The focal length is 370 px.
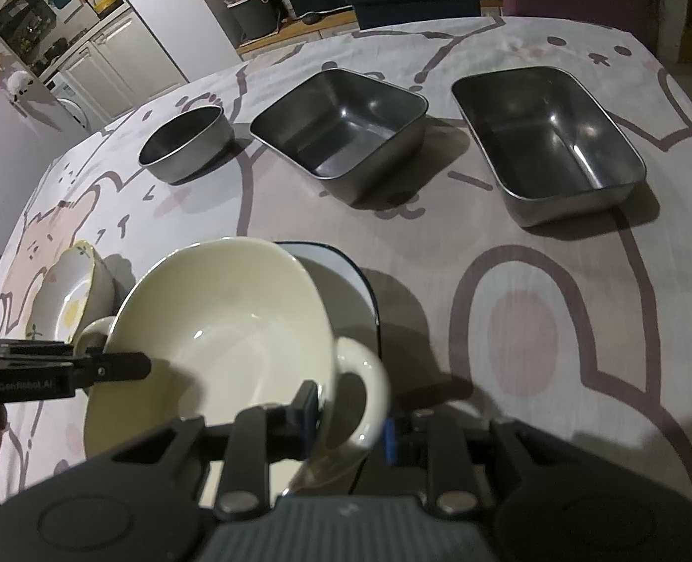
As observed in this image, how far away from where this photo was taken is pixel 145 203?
38.5cm

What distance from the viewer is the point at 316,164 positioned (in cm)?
31.5

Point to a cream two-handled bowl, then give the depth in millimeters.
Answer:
(229,331), 213 millimeters

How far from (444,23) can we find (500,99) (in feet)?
0.754

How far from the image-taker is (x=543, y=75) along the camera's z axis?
23.5 centimetres

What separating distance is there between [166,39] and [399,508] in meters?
2.522

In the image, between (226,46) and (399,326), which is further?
(226,46)

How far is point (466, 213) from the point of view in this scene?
0.797 feet

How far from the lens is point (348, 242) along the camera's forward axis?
10.31 inches

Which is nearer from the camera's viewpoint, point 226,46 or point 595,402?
point 595,402

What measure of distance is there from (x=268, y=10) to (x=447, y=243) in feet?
7.058

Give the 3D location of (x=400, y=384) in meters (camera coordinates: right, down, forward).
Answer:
(0.031, 0.059, 0.204)

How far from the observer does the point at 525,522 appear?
45 millimetres

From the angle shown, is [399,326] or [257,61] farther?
[257,61]

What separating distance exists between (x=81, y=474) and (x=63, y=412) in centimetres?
35.4

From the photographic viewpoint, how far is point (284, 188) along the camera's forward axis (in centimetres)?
31.3

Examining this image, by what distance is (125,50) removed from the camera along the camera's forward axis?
5.822 ft

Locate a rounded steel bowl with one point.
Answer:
[184,142]

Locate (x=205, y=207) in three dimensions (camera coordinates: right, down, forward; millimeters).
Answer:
(-137, -73, 339)
